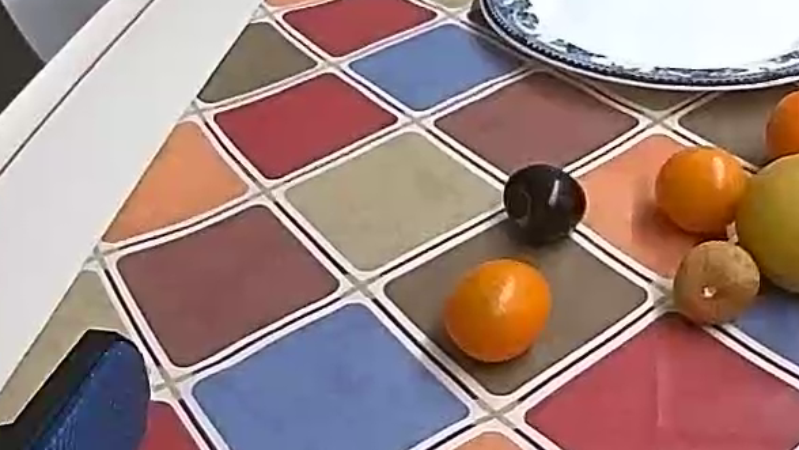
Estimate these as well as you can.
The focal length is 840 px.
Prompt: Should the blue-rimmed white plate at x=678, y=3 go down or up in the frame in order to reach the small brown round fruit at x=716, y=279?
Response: down

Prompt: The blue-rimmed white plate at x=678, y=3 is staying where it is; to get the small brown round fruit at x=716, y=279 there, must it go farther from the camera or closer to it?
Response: farther

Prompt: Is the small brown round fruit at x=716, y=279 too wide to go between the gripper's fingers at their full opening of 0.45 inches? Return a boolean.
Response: True

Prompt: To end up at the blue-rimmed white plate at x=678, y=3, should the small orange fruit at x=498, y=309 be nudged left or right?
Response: right

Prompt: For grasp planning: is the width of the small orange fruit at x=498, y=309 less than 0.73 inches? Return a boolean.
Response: False

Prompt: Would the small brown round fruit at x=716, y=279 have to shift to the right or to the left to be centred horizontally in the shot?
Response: left

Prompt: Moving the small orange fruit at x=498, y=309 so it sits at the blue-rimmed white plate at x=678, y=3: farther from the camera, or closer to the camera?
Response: farther

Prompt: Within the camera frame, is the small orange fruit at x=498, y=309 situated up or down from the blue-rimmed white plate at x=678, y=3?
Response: down

